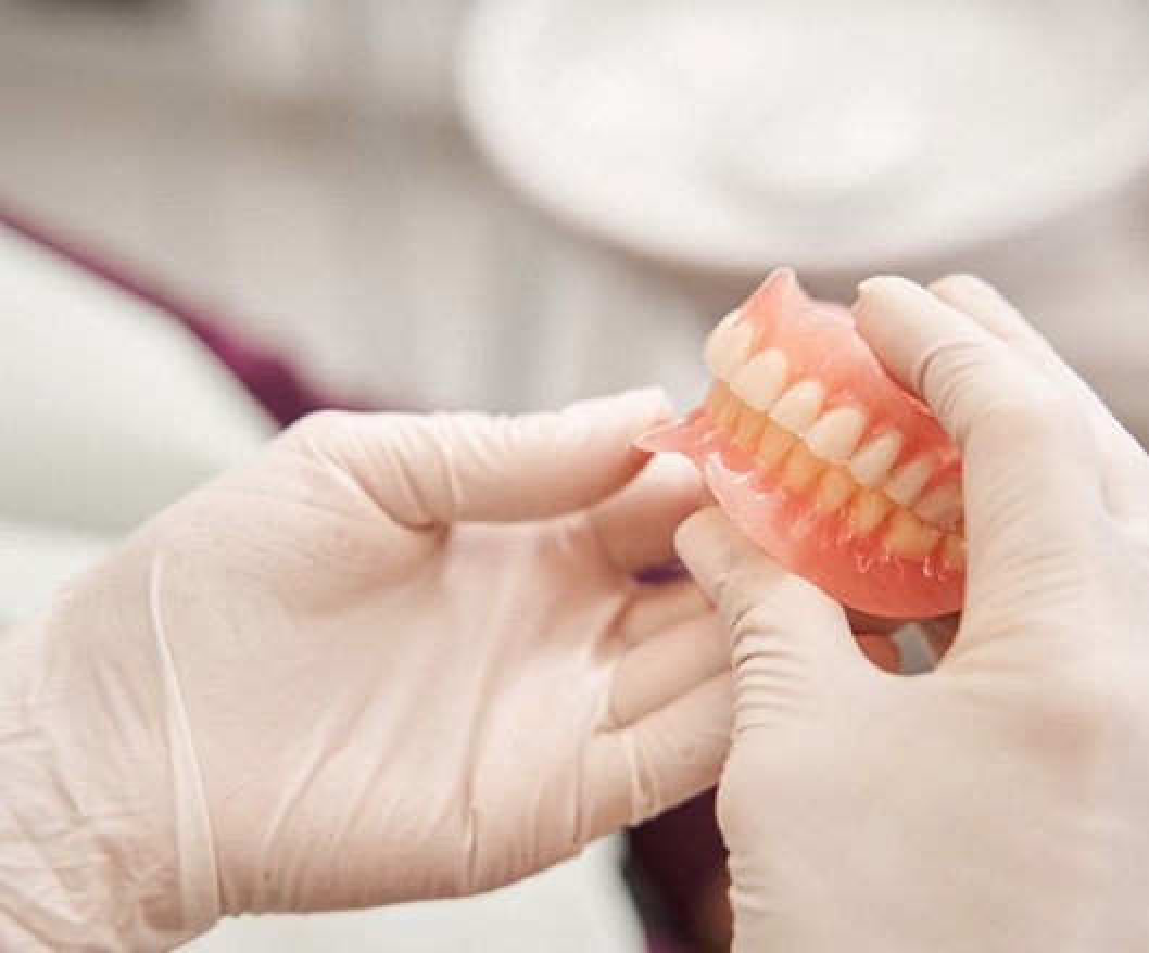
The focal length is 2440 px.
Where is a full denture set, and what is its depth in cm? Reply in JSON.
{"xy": [828, 456], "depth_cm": 37.0}
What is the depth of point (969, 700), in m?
0.347
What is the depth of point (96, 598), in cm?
40.3
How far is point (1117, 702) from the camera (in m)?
0.335
